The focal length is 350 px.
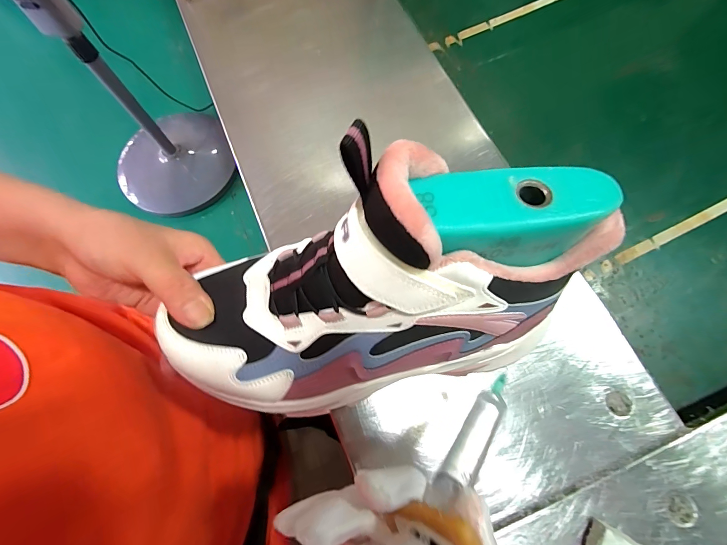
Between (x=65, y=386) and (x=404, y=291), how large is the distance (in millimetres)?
192

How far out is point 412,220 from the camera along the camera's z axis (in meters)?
0.125

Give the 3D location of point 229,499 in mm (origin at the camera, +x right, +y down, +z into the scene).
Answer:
(-119, 202, 307)

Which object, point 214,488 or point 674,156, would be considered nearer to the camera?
point 214,488

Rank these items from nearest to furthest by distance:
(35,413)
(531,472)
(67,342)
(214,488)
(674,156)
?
(35,413) < (67,342) < (531,472) < (214,488) < (674,156)

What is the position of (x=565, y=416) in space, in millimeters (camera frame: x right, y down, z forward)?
(150, 107, 256)

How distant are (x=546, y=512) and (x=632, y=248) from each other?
24.7 cm

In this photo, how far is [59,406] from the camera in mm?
183

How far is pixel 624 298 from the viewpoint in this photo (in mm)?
318

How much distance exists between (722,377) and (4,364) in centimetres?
50.1

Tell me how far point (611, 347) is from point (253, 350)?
277 millimetres

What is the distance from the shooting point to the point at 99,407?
20.1 centimetres

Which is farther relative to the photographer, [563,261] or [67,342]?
[67,342]

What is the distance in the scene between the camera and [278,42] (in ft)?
1.291

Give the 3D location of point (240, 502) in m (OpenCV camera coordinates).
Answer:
(-0.114, 0.213, 0.320)

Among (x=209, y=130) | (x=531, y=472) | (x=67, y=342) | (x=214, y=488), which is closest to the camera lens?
(x=67, y=342)

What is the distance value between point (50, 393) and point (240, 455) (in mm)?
202

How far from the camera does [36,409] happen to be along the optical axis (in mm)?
173

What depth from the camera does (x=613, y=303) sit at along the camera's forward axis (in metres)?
0.318

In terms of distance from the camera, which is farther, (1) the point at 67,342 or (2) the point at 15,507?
(1) the point at 67,342

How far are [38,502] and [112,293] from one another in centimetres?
12.5

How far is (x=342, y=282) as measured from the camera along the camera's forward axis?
17.6cm

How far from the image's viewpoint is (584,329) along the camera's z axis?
28.3 centimetres
